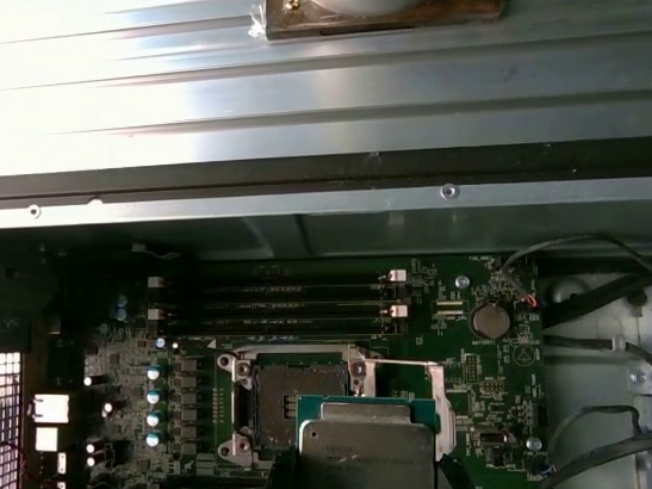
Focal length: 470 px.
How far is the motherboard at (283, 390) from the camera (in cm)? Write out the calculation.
Real size ~ 27.5 cm
Edge pixels: (94, 399), (542, 378)
Apparent size = sqrt((542 - 94)**2 + (399 - 378)**2) = 448 px
Distance = focal length * real size / apparent size = 470 * 27.5 / 448 = 28.9 cm
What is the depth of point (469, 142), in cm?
30.3
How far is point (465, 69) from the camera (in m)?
0.308
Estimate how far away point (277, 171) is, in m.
0.149
